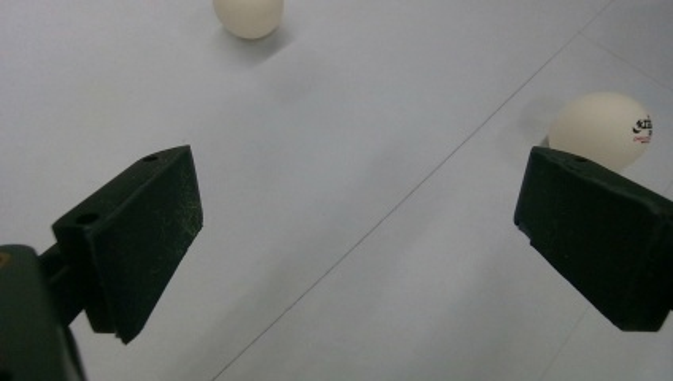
Prompt: Quick one: depth of point (164, 307)? Roughly is fine. Reply in plain English.
Response: Around 14 cm.

Prompt: Is it point (175, 119) or point (465, 302) that's closer to the camera? Reply in plain English.
Response: Point (465, 302) is closest.

Prompt: How far is point (164, 307) from point (175, 119)? Roughly is fine. Reply in plain English.
Response: It comes to 10 cm.

